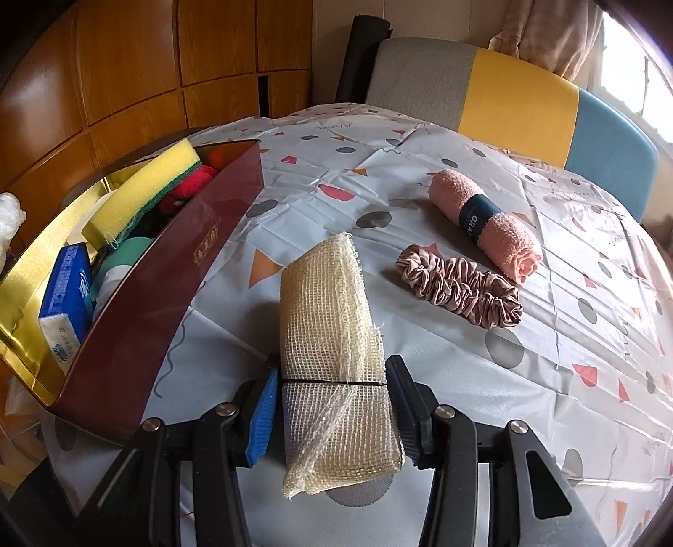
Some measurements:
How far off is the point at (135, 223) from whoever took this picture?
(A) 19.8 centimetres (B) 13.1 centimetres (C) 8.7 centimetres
B
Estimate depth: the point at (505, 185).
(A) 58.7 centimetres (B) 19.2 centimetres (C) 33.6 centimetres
C
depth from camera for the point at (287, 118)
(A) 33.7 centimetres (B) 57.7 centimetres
B
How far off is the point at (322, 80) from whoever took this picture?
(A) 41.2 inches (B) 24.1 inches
A
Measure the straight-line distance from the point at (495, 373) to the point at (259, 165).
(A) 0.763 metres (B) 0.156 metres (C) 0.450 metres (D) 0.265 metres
D
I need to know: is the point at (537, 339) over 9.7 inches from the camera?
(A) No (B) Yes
A
